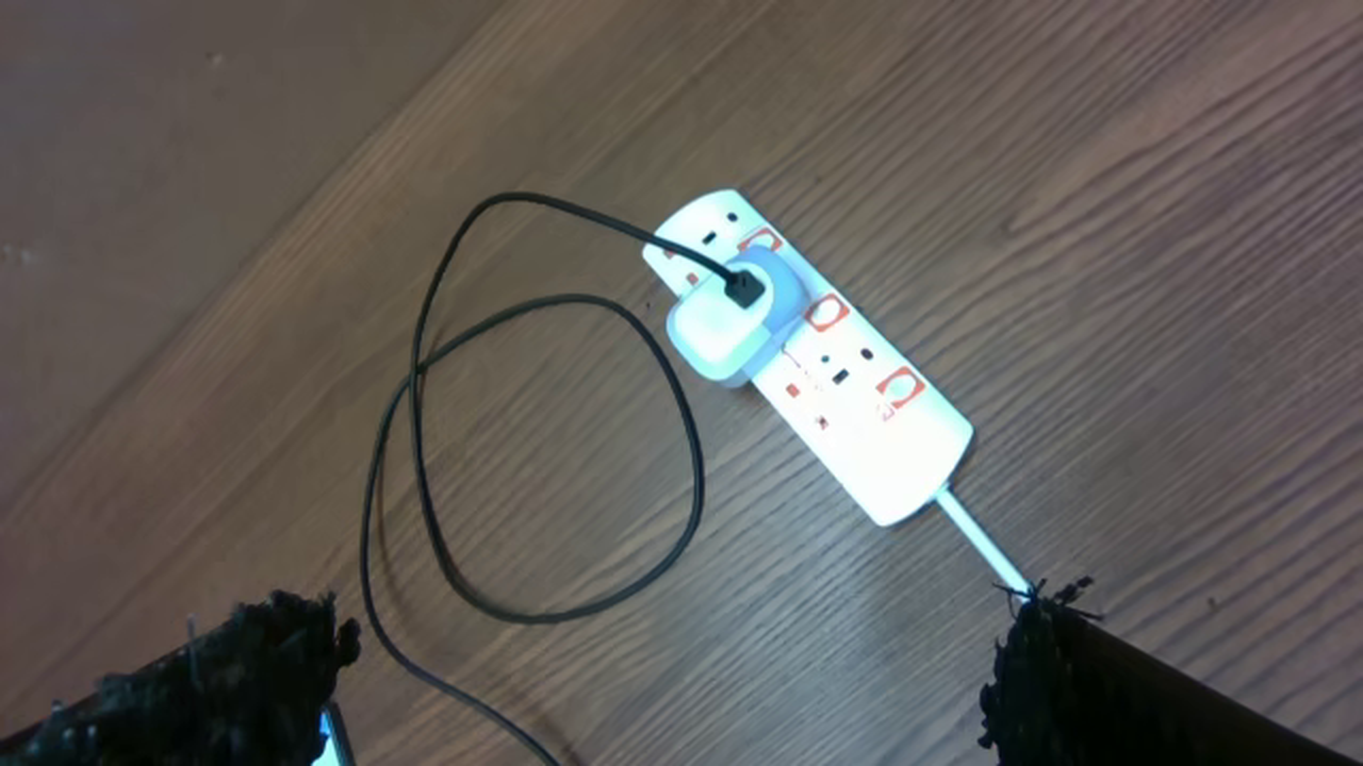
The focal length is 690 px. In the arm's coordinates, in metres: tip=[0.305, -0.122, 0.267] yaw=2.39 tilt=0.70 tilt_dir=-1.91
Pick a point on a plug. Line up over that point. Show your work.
Plug: at (735, 318)
Where the gripper would land: (853, 555)
Gap right in the picture ≈ -0.046 m
Gap up in the picture ≈ 0.113 m
Picture right, in the arm's axes = (cos(yaw), sin(yaw)) = (cos(2.39), sin(2.39)) = (-0.731, 0.683)
Picture up, in the arm's axes = (-sin(yaw), cos(yaw)) = (-0.683, -0.731)
Move = gap right × picture right + gap up × picture up = -0.046 × (-0.731, 0.683) + 0.113 × (-0.683, -0.731) = (-0.044, -0.114) m
New position = tip + move = (0.305, -0.122) + (-0.044, -0.114) = (0.261, -0.236) m
Distance to move = √((-0.044)² + (-0.114)²) = 0.122 m
Lined up already (within 0.02 m)? 0.122 ≥ 0.02, so no
